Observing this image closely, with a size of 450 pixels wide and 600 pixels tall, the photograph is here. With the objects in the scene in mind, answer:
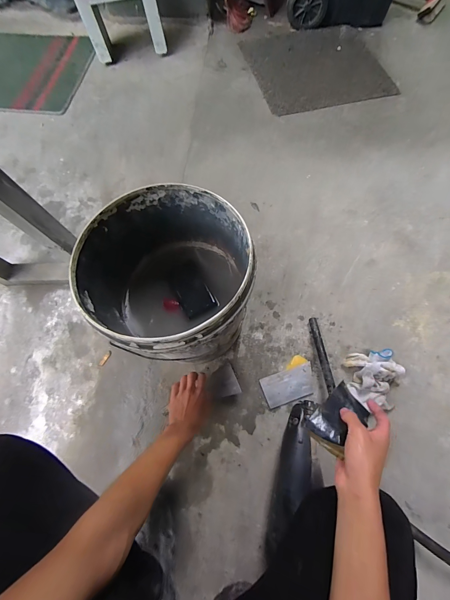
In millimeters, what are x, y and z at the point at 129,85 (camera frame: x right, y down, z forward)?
(-380, -869, 1144)

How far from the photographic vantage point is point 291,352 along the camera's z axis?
773mm

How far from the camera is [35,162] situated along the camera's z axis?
102.7 cm

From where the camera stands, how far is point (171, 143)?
3.368 ft

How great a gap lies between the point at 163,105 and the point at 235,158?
391 millimetres

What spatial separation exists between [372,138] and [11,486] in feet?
4.372

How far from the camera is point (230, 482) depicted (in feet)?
2.238

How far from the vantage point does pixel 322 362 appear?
0.721 metres

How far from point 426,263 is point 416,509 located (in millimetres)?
640

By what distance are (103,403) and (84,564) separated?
47.6cm

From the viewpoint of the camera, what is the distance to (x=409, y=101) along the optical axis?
41.96 inches

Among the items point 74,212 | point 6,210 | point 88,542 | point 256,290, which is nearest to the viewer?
point 88,542

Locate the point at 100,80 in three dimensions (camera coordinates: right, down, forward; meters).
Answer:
(-0.497, -0.890, 1.149)

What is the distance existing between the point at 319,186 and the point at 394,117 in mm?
469

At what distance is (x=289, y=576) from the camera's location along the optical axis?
38.5cm

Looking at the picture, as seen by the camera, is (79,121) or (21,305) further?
(79,121)

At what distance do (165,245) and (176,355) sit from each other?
0.272 metres

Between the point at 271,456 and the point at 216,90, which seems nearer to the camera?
the point at 271,456

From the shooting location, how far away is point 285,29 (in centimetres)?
123.2

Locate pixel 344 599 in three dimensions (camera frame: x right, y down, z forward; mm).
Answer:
(131, 324, 317)

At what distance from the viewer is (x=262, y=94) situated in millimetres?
1089

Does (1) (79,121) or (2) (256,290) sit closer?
(2) (256,290)

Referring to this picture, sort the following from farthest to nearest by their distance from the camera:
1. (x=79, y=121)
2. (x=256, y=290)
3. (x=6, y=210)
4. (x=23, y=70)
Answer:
(x=23, y=70) > (x=79, y=121) > (x=256, y=290) > (x=6, y=210)
